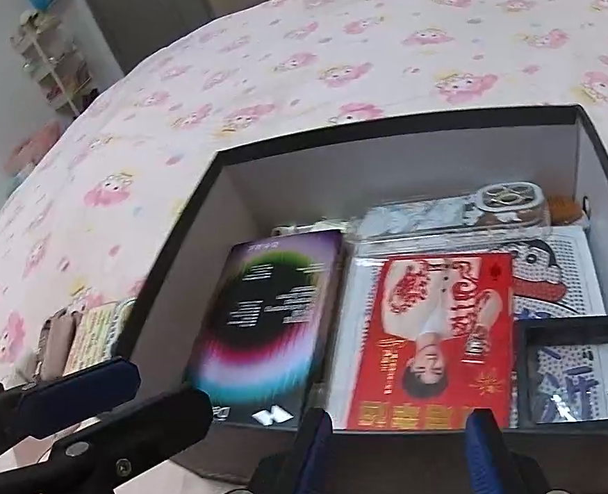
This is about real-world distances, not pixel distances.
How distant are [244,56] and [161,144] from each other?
12.69 inches

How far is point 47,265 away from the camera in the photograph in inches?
21.15

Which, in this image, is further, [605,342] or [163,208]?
[163,208]

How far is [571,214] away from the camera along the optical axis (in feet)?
0.866

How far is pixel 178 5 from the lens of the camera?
87.00 inches

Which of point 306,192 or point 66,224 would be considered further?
point 66,224

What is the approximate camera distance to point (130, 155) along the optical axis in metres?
0.661

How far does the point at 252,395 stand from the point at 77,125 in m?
1.134

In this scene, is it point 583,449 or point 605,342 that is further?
point 605,342

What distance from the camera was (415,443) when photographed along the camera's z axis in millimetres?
147

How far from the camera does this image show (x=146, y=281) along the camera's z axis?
26.7 centimetres

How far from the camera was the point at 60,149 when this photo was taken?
99.3cm

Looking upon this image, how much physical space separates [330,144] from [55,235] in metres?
0.468

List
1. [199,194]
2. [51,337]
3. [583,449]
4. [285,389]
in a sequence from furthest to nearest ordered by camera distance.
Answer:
1. [51,337]
2. [199,194]
3. [285,389]
4. [583,449]

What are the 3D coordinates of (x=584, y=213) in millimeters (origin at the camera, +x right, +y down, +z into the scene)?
(195, -30, 257)

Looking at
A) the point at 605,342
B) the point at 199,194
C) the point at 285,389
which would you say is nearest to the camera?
the point at 605,342

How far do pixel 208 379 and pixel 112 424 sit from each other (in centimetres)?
17.8

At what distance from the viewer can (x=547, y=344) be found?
200 millimetres

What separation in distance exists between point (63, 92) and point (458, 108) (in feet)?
7.781

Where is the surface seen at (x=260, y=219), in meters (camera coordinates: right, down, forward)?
(-0.041, -0.026, 0.395)

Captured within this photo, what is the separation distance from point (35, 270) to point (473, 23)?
0.800m

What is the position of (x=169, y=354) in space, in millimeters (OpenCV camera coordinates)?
(-93, 69, 276)

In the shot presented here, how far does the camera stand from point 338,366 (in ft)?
0.811
